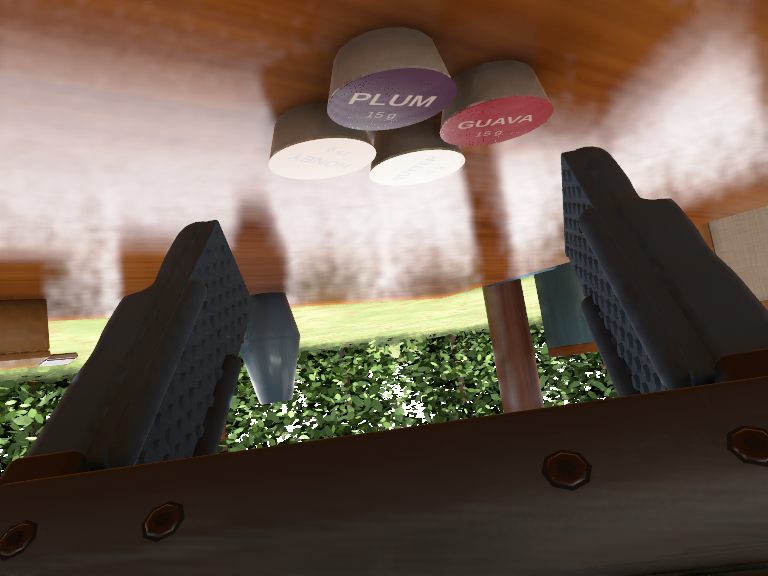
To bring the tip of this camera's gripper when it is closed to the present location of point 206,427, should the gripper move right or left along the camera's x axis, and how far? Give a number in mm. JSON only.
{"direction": "left", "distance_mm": 39}

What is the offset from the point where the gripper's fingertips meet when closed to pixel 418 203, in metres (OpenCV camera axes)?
(0.020, -0.043, 0.246)

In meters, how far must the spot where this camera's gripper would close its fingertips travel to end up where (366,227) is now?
0.291

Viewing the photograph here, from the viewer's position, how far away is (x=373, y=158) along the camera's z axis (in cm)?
25.5

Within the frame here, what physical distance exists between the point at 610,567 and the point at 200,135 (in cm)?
23.6

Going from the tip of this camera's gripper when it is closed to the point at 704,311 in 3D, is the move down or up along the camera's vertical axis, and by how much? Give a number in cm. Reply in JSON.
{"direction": "down", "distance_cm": 1.7}

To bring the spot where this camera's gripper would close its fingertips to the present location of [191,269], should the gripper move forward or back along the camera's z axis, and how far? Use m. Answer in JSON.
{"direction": "back", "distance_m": 0.022}

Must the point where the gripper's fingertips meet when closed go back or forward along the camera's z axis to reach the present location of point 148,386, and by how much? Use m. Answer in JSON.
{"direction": "back", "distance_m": 0.051}

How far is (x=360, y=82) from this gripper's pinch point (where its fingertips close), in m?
0.063

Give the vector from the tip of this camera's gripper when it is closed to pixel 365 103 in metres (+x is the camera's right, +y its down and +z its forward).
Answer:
(-0.009, -0.049, 0.050)

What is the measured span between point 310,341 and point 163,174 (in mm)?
12145

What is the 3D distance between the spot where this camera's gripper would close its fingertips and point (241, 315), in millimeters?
45

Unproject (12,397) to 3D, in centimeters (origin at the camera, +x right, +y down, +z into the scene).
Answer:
(-657.3, 193.7, 1054.7)

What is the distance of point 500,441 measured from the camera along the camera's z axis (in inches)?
2.52

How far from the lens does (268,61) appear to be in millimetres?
200

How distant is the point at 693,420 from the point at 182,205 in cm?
31.2

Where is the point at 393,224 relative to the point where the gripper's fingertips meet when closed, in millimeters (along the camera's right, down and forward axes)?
(4, -34, 292)

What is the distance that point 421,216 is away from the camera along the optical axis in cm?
43.4

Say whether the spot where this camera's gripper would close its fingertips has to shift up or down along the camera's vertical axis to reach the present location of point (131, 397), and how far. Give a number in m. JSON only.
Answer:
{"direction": "down", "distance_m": 0.032}

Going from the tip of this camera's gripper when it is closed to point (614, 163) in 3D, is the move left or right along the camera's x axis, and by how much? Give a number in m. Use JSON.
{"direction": "right", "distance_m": 0.047}
